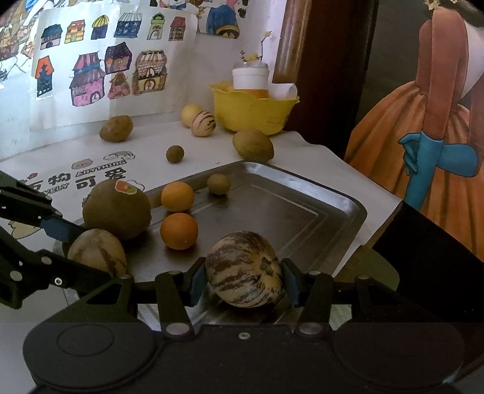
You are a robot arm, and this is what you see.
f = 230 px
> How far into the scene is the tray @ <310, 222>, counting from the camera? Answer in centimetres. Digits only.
24.7
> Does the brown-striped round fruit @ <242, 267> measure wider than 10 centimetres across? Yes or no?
no
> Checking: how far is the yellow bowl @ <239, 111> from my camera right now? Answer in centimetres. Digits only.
43.3
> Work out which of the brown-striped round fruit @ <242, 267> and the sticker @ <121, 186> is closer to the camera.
brown-striped round fruit
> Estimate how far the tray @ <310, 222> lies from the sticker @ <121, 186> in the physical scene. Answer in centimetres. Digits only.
19.7
